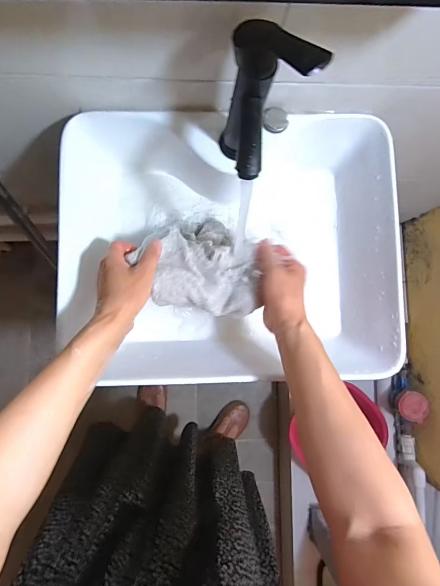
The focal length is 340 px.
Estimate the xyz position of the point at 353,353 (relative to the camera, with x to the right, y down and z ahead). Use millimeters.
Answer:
(207, 93, 541)

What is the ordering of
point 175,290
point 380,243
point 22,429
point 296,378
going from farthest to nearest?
point 380,243 → point 175,290 → point 296,378 → point 22,429

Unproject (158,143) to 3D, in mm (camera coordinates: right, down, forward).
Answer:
(-91, -221, 500)

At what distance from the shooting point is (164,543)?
517mm

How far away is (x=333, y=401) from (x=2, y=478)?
315mm

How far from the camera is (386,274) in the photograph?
1.621 feet

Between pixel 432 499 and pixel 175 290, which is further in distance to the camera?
pixel 432 499

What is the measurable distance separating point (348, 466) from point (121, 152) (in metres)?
0.507

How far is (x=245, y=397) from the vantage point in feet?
4.030

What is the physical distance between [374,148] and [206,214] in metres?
0.269

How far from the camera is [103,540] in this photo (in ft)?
1.685

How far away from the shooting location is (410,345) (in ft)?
3.466

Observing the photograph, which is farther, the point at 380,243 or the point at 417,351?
the point at 417,351

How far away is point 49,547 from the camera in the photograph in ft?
1.810

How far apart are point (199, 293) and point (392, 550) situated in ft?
1.029

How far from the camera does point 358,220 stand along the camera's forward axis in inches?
20.89

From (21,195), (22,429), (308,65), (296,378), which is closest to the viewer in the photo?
(308,65)

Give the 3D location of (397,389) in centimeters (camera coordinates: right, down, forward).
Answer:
(53.3, 28.8, 105.4)

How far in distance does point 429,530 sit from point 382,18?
130.7cm

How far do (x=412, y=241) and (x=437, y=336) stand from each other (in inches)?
11.18

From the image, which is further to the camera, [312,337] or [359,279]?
[359,279]

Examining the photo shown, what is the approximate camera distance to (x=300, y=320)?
41.2cm

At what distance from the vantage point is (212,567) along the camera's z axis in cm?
52.3
